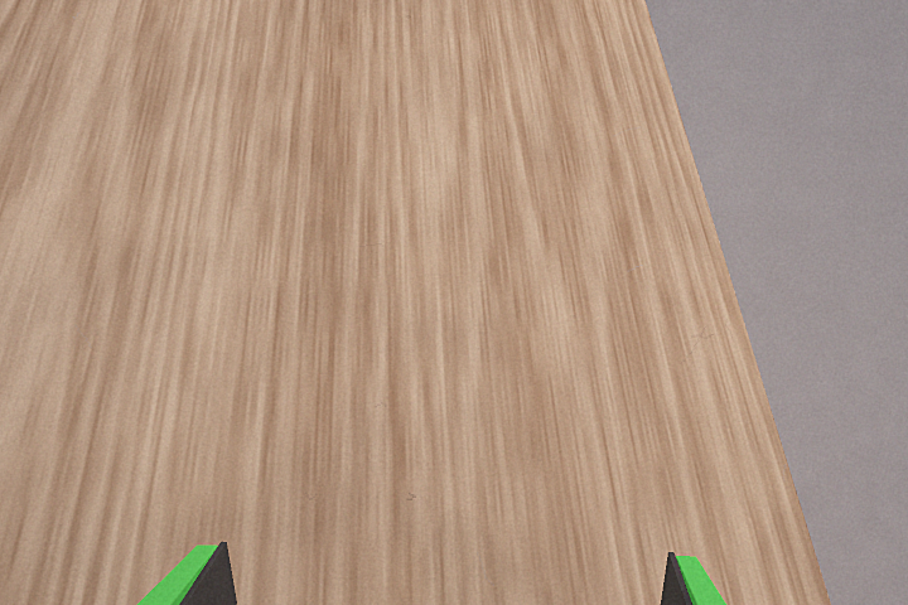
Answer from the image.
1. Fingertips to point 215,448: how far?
9.8 cm
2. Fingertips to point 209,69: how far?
22.4 cm
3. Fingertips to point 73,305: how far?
15.4 cm
